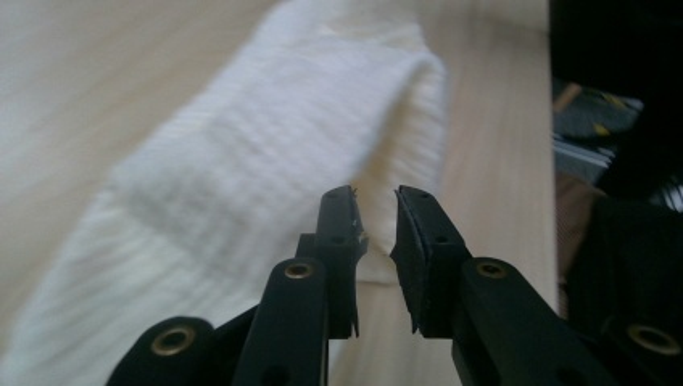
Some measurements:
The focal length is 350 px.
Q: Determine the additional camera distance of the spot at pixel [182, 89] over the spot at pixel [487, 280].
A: roughly 160 mm
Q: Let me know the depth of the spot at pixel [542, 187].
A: roughly 217 mm
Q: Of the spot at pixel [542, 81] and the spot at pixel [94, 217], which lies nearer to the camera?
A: the spot at pixel [94, 217]
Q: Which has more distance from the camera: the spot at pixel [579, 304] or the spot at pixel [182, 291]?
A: the spot at pixel [579, 304]
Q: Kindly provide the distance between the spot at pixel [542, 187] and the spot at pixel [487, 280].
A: roughly 184 mm
